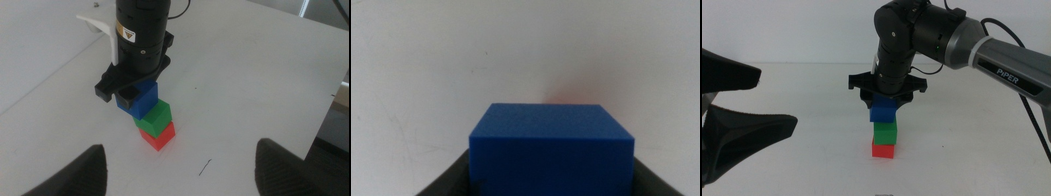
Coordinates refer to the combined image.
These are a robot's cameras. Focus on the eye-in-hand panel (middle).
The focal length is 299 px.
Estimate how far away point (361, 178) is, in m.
0.255
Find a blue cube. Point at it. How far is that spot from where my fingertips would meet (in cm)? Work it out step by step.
Where the fingertips would meet: at (547, 172), depth ≈ 11.9 cm
Blue cube: at (549, 153), depth ≈ 10.5 cm
Forward = object depth - fingertip depth = 10.5 - 11.9 = -1.4 cm
Right of the fingertips ≈ 0.0 cm
Down from the fingertips ≈ -1.0 cm
Total distance = sqrt(forward^2 + right^2 + down^2) = sqrt((-1.4)^2 + 0.0^2 + (-1.0)^2) = 1.7 cm
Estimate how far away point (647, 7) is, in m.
0.240
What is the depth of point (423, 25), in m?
0.246
